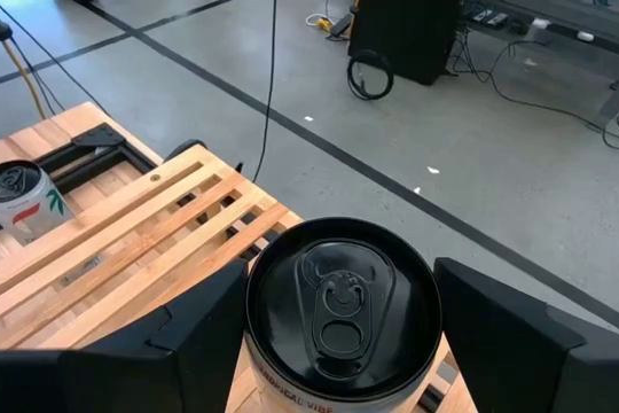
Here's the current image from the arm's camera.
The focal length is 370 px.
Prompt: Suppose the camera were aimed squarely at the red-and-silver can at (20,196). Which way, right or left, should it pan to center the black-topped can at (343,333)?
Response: right

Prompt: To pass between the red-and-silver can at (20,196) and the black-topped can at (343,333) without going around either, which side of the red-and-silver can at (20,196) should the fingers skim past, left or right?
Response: right

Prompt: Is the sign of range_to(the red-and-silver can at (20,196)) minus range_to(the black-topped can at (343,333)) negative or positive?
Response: positive

